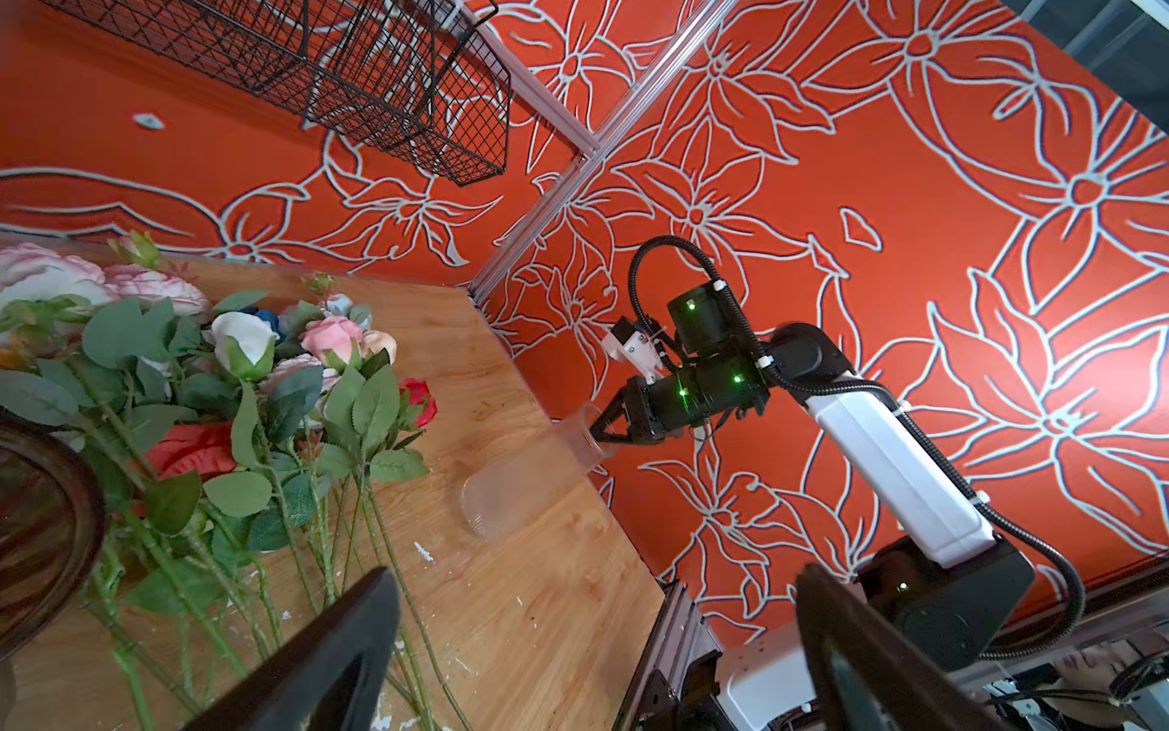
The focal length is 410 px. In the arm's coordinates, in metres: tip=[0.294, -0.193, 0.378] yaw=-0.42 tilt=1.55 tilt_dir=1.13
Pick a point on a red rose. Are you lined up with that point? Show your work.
Red rose: at (196, 445)
Where the gripper would land if lowered vertically: below the picture
Gap right in the picture ~ -0.135 m
Gap up in the picture ~ 0.178 m
Picture right, in the arm's axes = (cos(yaw), sin(yaw)) = (cos(-0.42), sin(-0.42)) = (0.913, -0.408)
Picture up, in the arm's axes = (-sin(yaw), cos(yaw)) = (0.408, 0.913)
Move = gap right * picture right + gap up * picture up = -0.135 * (0.913, -0.408) + 0.178 * (0.408, 0.913) = (-0.051, 0.218) m
Goal = tip + move = (0.294, -0.193) + (-0.051, 0.218) = (0.243, 0.025) m
Length of the move = sqrt((-0.051)**2 + 0.218**2) = 0.224 m
Lined up (within 0.02 m)? 0.224 >= 0.02, so no
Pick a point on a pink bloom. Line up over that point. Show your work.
Pink bloom: at (330, 333)
Where the gripper would land if lowered vertically: below the picture
Gap right in the picture ~ -0.131 m
Gap up in the picture ~ 0.329 m
Picture right, in the arm's axes = (cos(yaw), sin(yaw)) = (cos(-0.42), sin(-0.42)) = (0.913, -0.408)
Picture up, in the arm's axes = (-sin(yaw), cos(yaw)) = (0.408, 0.913)
Move = gap right * picture right + gap up * picture up = -0.131 * (0.913, -0.408) + 0.329 * (0.408, 0.913) = (0.015, 0.354) m
Goal = tip + move = (0.294, -0.193) + (0.015, 0.354) = (0.309, 0.161) m
Length of the move = sqrt(0.015**2 + 0.354**2) = 0.354 m
Lined up before the move (within 0.02 m)? 0.354 >= 0.02, so no
